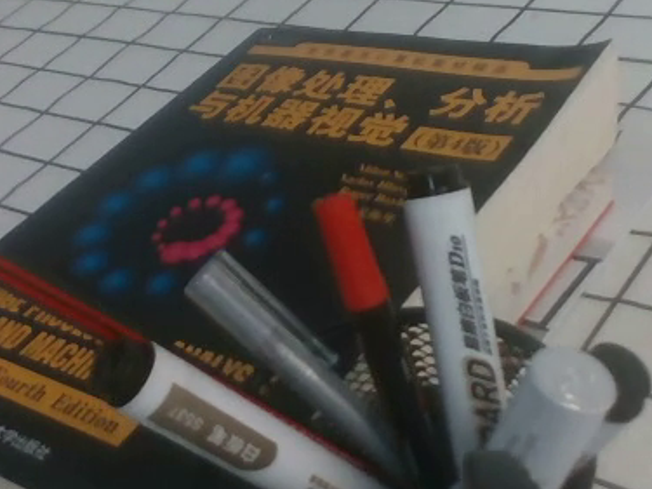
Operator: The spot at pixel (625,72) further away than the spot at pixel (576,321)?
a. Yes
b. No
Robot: a. Yes
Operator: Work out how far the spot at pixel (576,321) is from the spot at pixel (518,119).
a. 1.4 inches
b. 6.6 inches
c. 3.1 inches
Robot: c. 3.1 inches
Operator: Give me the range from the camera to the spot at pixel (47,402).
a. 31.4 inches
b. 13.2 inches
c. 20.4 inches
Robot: b. 13.2 inches
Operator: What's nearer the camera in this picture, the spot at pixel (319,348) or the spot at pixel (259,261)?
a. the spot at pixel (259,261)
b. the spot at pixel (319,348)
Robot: b. the spot at pixel (319,348)
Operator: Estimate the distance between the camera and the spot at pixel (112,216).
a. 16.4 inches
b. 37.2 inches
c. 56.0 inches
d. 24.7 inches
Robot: a. 16.4 inches
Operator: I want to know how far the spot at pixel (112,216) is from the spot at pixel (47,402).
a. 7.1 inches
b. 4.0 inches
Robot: b. 4.0 inches
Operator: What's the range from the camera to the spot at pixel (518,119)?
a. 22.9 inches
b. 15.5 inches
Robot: b. 15.5 inches
